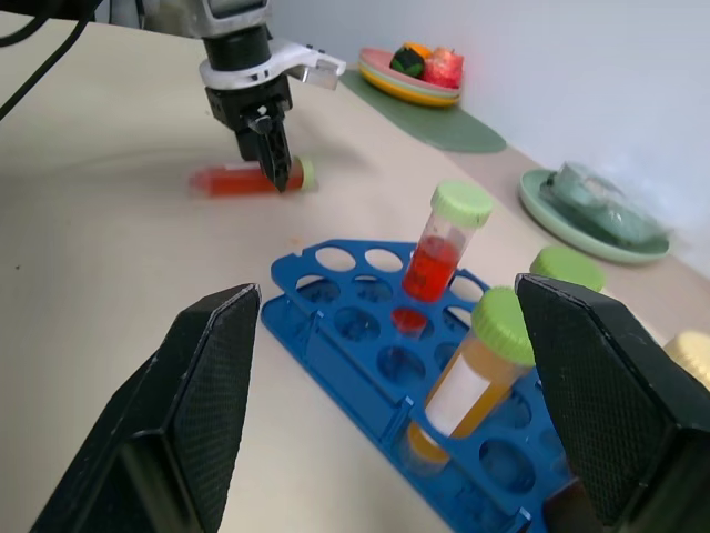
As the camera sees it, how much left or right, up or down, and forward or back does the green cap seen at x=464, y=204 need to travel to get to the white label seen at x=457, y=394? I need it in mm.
16 mm to the left; 91 mm down; 49 mm back
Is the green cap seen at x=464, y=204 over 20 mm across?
yep
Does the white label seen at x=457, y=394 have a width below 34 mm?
yep
